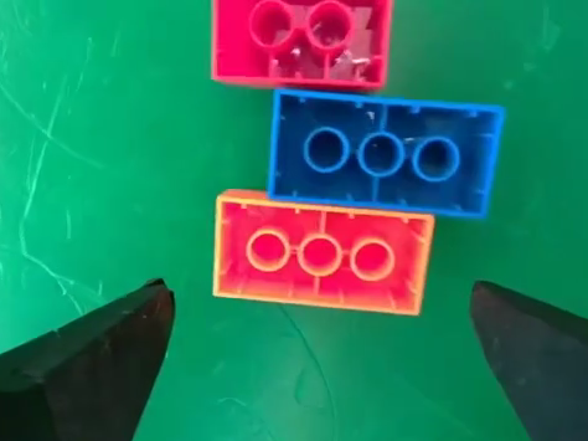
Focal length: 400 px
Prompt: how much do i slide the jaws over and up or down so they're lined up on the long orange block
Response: left: 0.5 centimeters, up: 0.0 centimeters

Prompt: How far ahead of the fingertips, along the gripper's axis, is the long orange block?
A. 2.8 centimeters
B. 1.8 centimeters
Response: A

